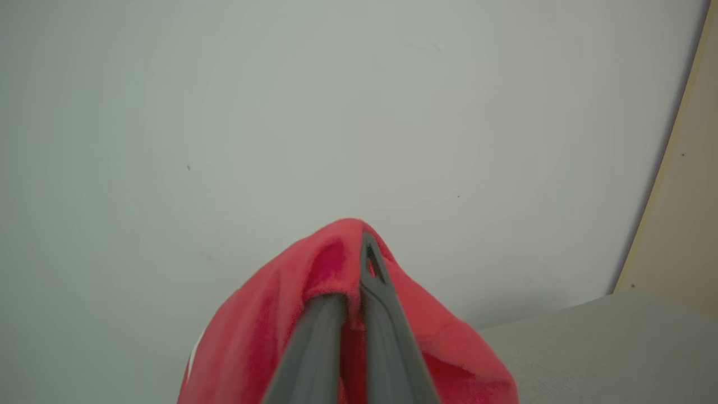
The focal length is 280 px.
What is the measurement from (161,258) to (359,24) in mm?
502

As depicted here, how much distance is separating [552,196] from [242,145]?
0.68 metres

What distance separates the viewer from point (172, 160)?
416 mm

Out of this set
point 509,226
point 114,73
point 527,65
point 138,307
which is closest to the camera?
point 114,73

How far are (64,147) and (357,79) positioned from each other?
445 millimetres

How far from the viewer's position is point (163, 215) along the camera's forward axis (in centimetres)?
43.5

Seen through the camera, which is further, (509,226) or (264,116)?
(509,226)

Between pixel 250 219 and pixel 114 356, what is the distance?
1.161ft

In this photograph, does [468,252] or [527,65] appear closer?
[527,65]

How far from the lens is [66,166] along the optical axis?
0.38 meters

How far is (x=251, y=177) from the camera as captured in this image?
0.46 metres

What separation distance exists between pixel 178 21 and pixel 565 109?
720 millimetres

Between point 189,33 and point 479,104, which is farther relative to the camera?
point 479,104

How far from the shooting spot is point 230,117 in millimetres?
422

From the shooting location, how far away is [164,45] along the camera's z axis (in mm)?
369

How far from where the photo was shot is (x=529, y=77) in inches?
20.60

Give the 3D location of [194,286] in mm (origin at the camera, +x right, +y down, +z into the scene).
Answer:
(-291, 112, 483)

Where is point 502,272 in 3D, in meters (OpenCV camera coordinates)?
(0.366, 0.125, 0.693)

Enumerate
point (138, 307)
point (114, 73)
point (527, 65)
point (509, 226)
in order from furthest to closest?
1. point (509, 226)
2. point (527, 65)
3. point (138, 307)
4. point (114, 73)

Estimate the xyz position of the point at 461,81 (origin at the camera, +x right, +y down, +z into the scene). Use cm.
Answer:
(19.5, -26.9, 51.2)

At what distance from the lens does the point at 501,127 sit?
0.56m

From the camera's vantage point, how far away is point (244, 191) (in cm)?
46.1

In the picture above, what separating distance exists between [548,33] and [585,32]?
81 millimetres
